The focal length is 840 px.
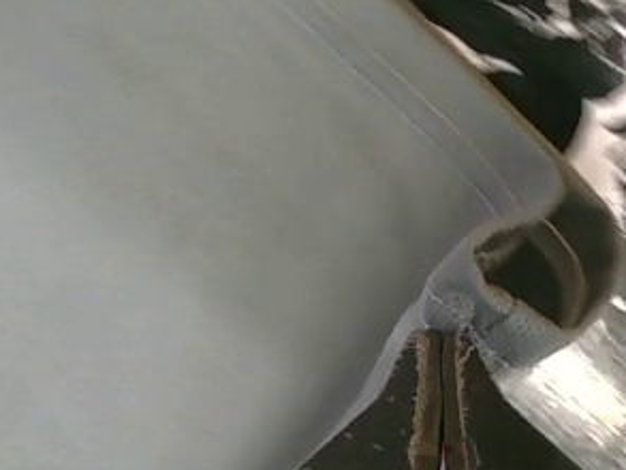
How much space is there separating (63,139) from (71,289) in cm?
4.0

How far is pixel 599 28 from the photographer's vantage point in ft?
0.544

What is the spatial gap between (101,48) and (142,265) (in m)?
0.054

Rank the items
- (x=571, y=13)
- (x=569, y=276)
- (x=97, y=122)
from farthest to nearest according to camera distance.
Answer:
1. (x=97, y=122)
2. (x=569, y=276)
3. (x=571, y=13)

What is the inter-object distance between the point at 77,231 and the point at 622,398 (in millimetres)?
142

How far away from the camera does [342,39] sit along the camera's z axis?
184 millimetres

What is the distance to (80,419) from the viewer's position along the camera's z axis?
0.244 metres

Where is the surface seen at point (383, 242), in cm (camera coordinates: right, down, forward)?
(1.7, 0.2, 19.8)

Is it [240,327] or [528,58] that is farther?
[240,327]

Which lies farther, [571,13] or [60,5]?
[60,5]

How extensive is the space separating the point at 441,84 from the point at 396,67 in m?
0.010

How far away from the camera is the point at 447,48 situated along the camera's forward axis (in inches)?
6.96

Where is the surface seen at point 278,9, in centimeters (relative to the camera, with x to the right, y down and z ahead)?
(-0.7, -4.9, 18.5)

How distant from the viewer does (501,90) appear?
0.580ft

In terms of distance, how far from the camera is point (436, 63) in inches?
7.03

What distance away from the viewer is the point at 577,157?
17.7cm

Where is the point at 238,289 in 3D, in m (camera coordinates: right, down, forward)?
(-0.018, 0.014, 0.215)

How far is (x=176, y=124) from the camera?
20.3 centimetres

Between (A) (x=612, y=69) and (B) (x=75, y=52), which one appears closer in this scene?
(A) (x=612, y=69)

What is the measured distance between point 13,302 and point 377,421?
0.160 meters

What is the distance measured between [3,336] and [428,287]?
12.1 cm

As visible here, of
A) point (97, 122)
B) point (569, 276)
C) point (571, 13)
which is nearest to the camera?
point (571, 13)

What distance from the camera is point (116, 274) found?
224mm
